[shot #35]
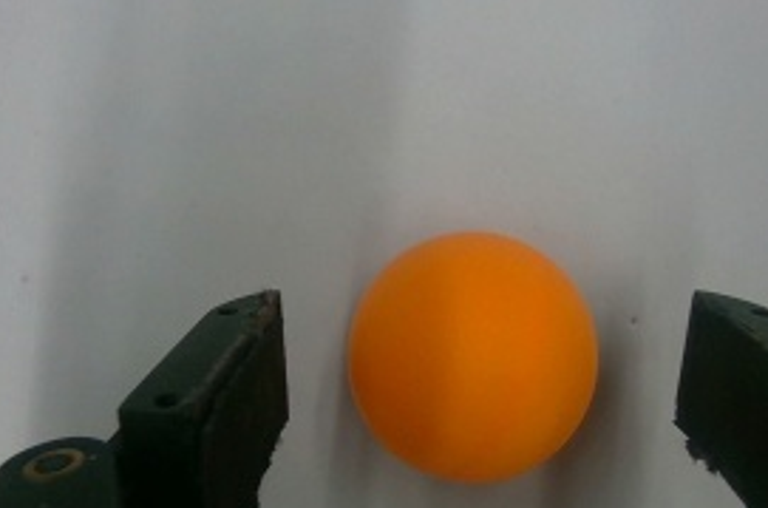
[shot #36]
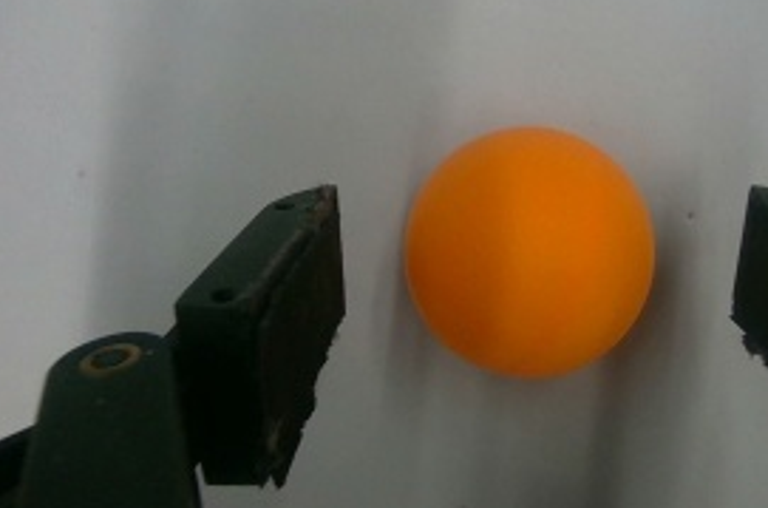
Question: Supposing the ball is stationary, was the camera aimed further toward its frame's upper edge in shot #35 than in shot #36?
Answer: yes

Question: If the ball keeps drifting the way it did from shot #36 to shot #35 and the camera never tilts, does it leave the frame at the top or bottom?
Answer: bottom

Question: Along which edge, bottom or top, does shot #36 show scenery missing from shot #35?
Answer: bottom

